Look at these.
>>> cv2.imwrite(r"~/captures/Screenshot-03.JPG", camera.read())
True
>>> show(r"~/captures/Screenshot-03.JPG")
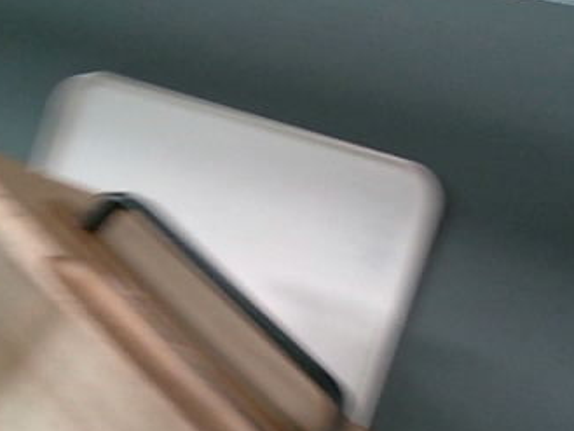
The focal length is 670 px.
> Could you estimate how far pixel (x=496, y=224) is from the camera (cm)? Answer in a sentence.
The estimated depth of pixel (x=496, y=224) from the camera is 53.1cm.
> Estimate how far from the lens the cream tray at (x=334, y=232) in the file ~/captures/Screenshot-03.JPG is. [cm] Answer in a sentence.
The cream tray at (x=334, y=232) in the file ~/captures/Screenshot-03.JPG has a depth from the camera of 57.7cm.
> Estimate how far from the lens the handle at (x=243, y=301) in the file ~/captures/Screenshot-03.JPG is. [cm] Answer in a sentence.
In camera coordinates, the handle at (x=243, y=301) in the file ~/captures/Screenshot-03.JPG has a depth of 32.7cm.
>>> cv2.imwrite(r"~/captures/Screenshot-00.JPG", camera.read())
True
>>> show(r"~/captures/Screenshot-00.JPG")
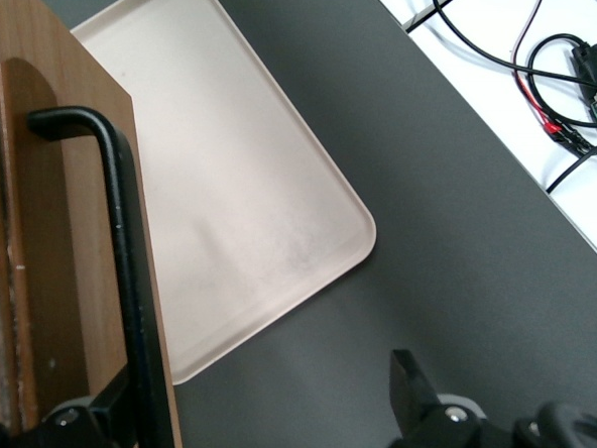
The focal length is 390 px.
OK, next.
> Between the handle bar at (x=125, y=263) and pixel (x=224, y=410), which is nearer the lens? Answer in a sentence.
Weighing pixel (x=224, y=410) against the handle bar at (x=125, y=263) for camera distance, the nearer is the handle bar at (x=125, y=263).
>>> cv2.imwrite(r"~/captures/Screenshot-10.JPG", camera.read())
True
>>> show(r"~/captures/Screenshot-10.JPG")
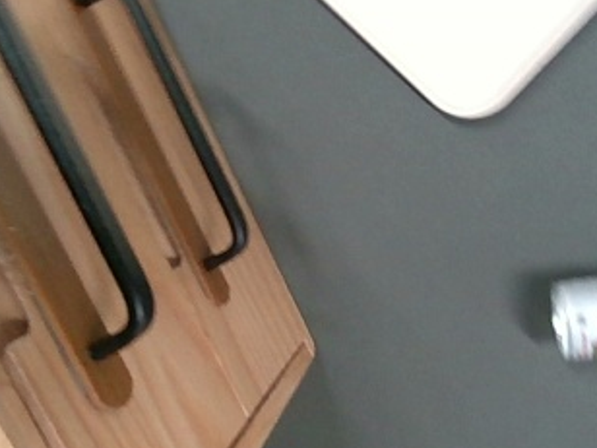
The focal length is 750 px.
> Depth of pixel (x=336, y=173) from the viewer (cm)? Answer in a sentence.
The scene depth at pixel (x=336, y=173) is 53.7cm.
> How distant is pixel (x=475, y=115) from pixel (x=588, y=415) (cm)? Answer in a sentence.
The Euclidean distance from pixel (x=588, y=415) to pixel (x=475, y=115) measures 23.2cm.
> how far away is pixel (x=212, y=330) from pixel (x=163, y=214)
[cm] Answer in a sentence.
Pixel (x=212, y=330) lies at a distance from pixel (x=163, y=214) of about 6.8cm.
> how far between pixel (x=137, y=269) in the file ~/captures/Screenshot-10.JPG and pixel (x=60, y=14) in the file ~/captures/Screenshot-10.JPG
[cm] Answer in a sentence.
The estimated distance from pixel (x=60, y=14) in the file ~/captures/Screenshot-10.JPG to pixel (x=137, y=269) in the file ~/captures/Screenshot-10.JPG is 18.2cm.
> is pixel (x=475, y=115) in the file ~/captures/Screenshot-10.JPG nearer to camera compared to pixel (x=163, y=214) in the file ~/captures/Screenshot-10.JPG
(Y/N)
N
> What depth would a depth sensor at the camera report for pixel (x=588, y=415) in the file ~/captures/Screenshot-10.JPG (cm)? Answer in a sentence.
The distance between the lens and pixel (x=588, y=415) in the file ~/captures/Screenshot-10.JPG is 52.3cm.
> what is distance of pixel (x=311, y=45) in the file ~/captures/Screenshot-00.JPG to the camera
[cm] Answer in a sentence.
The distance between the lens and pixel (x=311, y=45) in the file ~/captures/Screenshot-00.JPG is 42.0cm.
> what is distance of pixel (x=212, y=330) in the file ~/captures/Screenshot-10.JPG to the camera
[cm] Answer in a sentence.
Relative to the camera, pixel (x=212, y=330) in the file ~/captures/Screenshot-10.JPG sits at a depth of 40.7cm.
